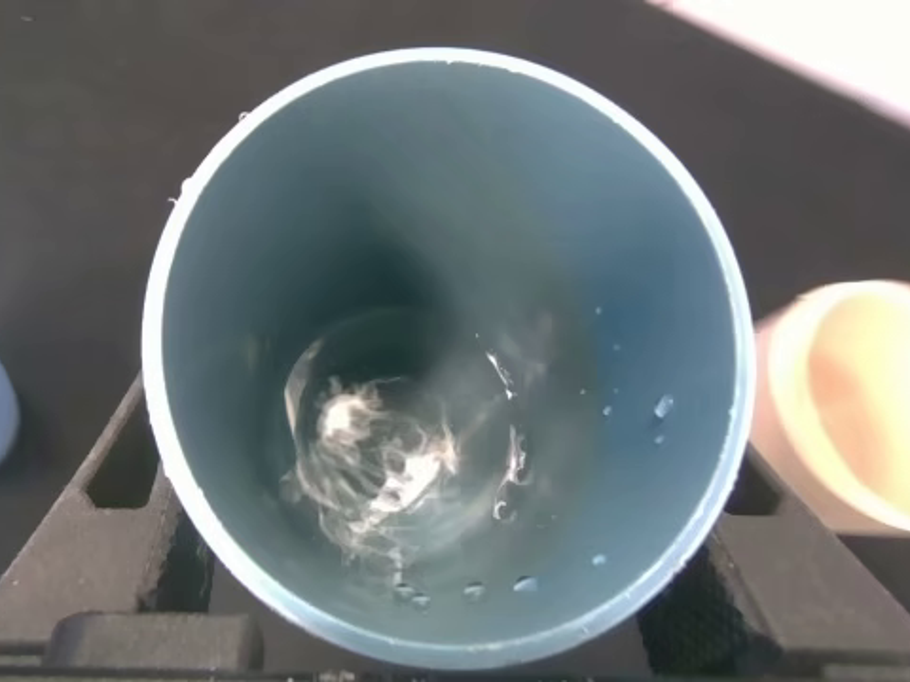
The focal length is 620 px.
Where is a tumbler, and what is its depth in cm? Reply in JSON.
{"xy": [617, 247], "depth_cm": 9.4}
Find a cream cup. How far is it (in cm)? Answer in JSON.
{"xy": [882, 406], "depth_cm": 20.9}
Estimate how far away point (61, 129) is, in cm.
29.0
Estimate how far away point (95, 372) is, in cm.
25.5
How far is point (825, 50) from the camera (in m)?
0.367
